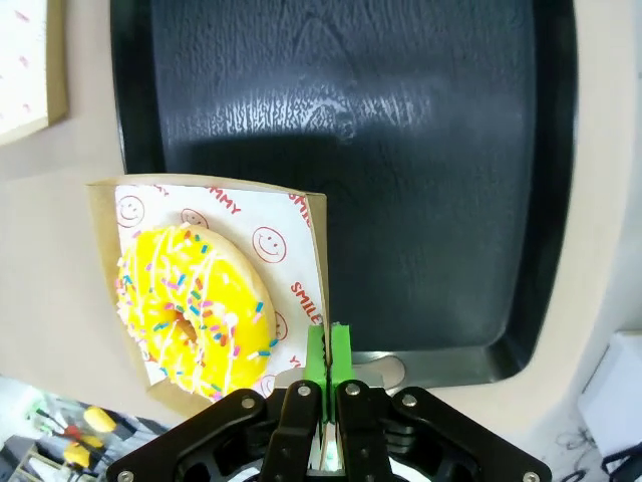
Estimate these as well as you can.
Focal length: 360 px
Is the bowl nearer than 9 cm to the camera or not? No bowl in view
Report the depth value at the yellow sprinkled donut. 14.8 cm
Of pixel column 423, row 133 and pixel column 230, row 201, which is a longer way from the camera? Pixel column 423, row 133
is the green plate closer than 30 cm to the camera Green plate not visible
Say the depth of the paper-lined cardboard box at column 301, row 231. 14.3 cm
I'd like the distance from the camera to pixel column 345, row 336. 12.9 cm
